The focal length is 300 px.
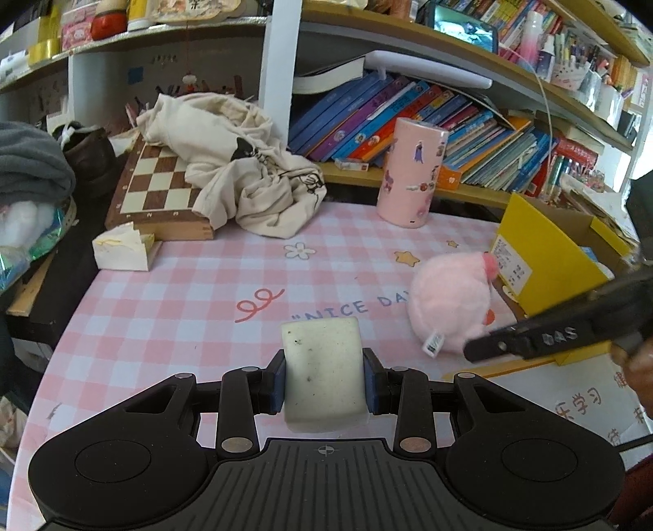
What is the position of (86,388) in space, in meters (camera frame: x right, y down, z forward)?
(-0.203, 0.089, 0.185)

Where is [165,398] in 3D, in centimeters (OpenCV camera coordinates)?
(-5.0, 3.6, 7.9)

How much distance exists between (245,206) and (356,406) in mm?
311

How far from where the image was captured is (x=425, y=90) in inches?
18.55

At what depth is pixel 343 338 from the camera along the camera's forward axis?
139 millimetres

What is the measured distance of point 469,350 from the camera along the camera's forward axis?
18.2 centimetres

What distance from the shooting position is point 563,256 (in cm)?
27.5

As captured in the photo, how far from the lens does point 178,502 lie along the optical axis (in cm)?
4.0

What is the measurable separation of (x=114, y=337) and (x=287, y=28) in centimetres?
44.0

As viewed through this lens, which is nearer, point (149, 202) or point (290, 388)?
point (290, 388)

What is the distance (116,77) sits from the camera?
46.9 centimetres

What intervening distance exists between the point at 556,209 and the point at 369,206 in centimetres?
32.2

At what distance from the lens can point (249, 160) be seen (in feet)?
1.16

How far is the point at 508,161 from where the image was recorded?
1.865 feet

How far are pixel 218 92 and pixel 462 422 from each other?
73.4 centimetres

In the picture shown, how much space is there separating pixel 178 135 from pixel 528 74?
0.60 meters

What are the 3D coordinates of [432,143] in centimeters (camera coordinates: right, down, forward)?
(14.7, -19.5, 38.3)

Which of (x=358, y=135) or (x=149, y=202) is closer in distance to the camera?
(x=149, y=202)

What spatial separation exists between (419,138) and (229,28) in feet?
1.36

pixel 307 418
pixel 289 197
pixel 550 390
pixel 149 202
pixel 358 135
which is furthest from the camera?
pixel 358 135

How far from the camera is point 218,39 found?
0.51m

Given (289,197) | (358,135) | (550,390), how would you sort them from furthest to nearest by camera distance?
1. (358,135)
2. (289,197)
3. (550,390)

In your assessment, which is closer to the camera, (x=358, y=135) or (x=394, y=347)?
(x=394, y=347)
